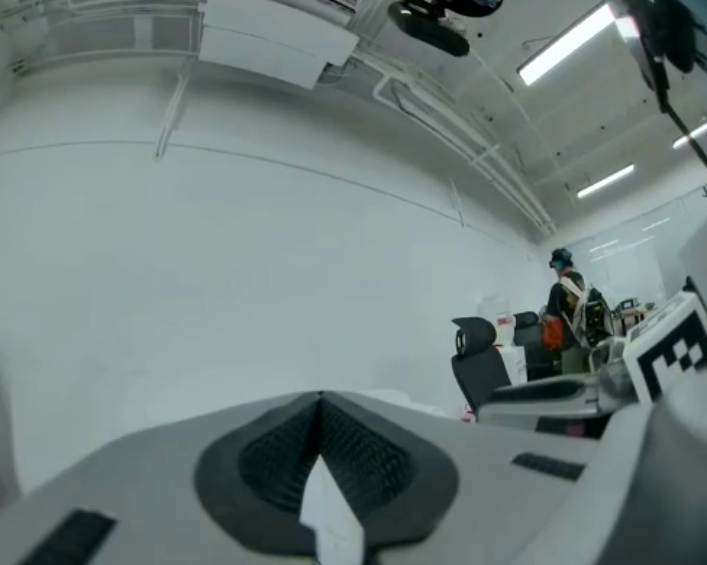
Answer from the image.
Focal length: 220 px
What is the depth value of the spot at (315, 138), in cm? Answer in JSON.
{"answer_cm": 135.0}
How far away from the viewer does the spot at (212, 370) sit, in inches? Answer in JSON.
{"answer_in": 27.0}
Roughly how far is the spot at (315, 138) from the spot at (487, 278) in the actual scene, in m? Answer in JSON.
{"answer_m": 2.081}
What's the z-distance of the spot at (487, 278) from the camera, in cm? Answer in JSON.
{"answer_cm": 216.4}
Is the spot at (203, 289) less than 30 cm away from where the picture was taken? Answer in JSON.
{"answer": false}
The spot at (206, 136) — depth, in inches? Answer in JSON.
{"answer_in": 35.3}
